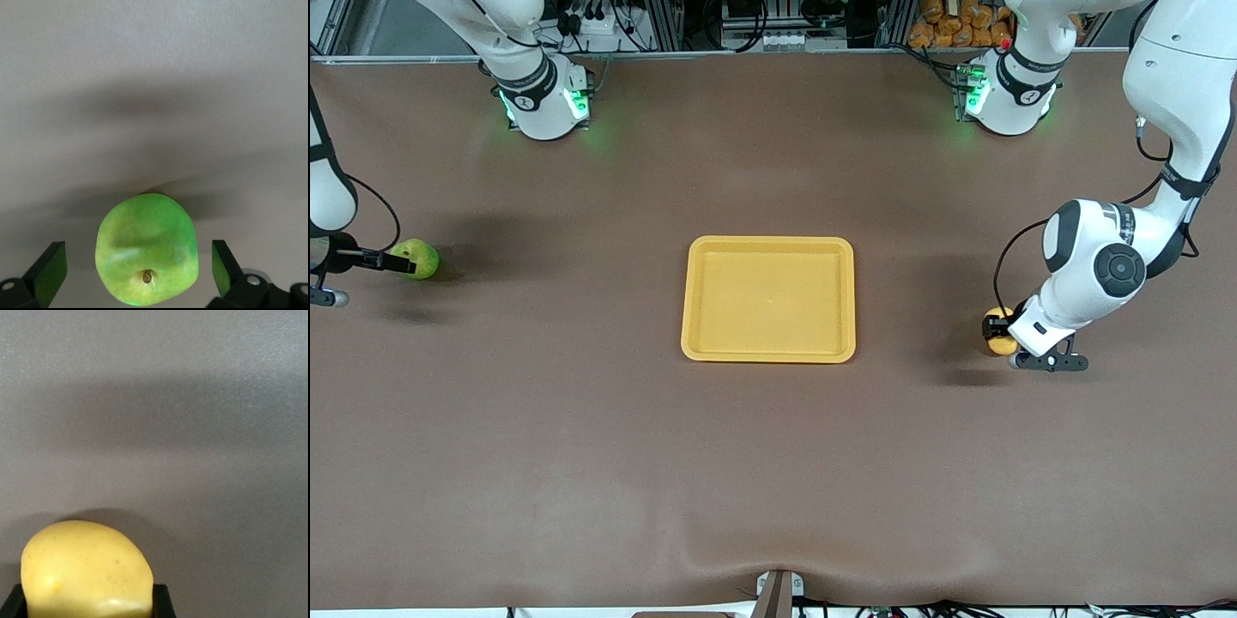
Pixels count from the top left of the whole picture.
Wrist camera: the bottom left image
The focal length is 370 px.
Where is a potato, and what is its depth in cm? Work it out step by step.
Position in the image: (85, 602)
Edges: (28, 612), (152, 612)
Apparent span = 152 - 28 = 124 px
Real span ≈ 4.6 cm
Distance = focal length * real span / apparent span = 370 * 4.6 / 124 = 13.7 cm
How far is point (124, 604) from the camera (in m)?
0.132
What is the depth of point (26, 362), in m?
0.147
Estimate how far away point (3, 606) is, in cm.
13.8
